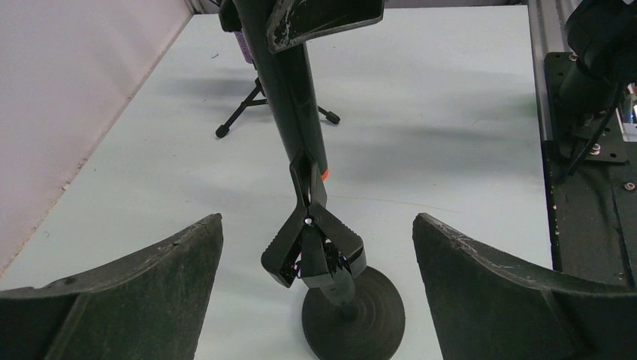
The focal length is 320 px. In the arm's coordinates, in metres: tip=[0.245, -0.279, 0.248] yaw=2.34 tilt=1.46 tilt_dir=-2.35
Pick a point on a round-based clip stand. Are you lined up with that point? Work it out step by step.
Round-based clip stand: pixel (354, 331)
Spot straight below the gripper: (323, 235)
Offset right in the image ≈ -0.008 m (measured in the arm's xy plane; from this camera angle, the point appears right of the landing spot)
Offset up in the image ≈ -0.014 m
Image right, in the arm's axes = (cos(yaw), sin(yaw)) = (cos(2.34), sin(2.34)) = (-0.696, 0.718)
Image up, in the arm's axes = (-sin(yaw), cos(yaw)) = (-0.718, -0.696)
Move = offset right · image right + offset up · image up = -0.008 · (-0.696, 0.718) + (-0.014) · (-0.718, -0.696) = (0.016, 0.004) m
Target = tip + move = (0.245, -0.279) + (0.016, 0.004) = (0.261, -0.275) m
Distance to move = √(0.016² + 0.004²) = 0.016 m
Lined up (within 0.02 m)? 0.016 < 0.02, so yes
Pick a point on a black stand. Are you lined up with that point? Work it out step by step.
Black stand: pixel (249, 103)
Spot straight below the gripper: (323, 235)
Offset right in the image ≈ -0.154 m
Offset up in the image ≈ 0.319 m
Image right, in the arm's axes = (cos(yaw), sin(yaw)) = (cos(2.34), sin(2.34)) = (-0.696, 0.718)
Image up, in the arm's axes = (-sin(yaw), cos(yaw)) = (-0.718, -0.696)
Move = offset right · image right + offset up · image up = -0.154 · (-0.696, 0.718) + 0.319 · (-0.718, -0.696) = (-0.122, -0.333) m
Target = tip + move = (0.245, -0.279) + (-0.122, -0.333) = (0.123, -0.612) m
Distance to move = √((-0.122)² + (-0.333)²) = 0.355 m
Lined up (within 0.02 m)? 0.355 ≥ 0.02, so no
